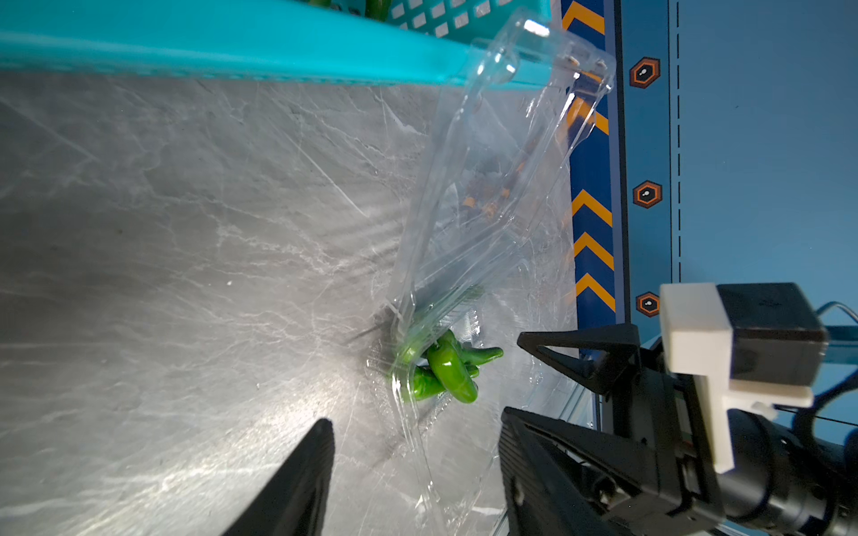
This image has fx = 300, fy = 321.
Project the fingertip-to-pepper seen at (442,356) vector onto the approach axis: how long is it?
Roughly 112 mm.

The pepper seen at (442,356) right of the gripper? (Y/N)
Y

